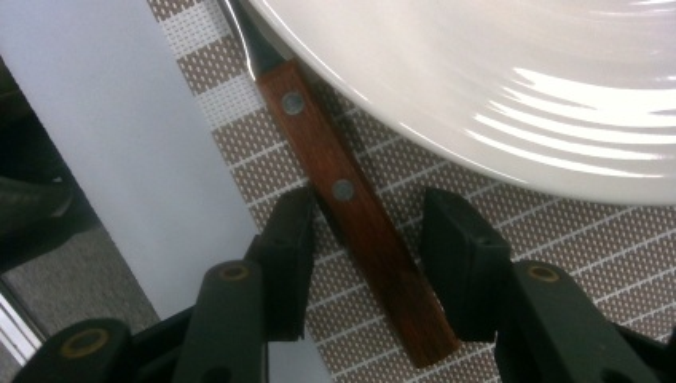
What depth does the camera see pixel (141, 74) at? Approximately 10.2 cm
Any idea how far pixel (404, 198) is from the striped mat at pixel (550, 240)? Approximately 5.1 cm
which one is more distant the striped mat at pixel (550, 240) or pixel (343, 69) The striped mat at pixel (550, 240)
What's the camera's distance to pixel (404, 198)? Approximately 11.0 cm
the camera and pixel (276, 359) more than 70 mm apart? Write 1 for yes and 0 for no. 1
